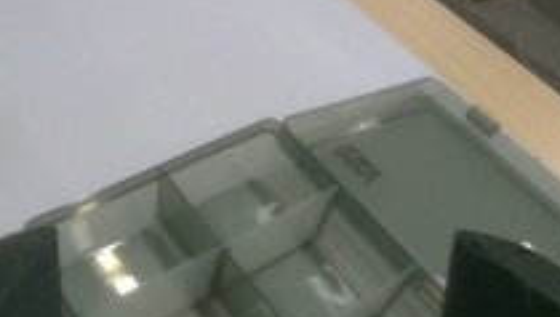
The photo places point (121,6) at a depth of 0.392 m.
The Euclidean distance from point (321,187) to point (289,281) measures 0.046 m.
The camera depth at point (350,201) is 0.263 m.
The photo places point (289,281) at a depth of 0.273 m.
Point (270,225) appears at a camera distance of 0.245 m.
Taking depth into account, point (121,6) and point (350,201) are 0.225 m apart.
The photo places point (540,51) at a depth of 1.812 m.
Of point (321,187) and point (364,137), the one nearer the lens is point (321,187).
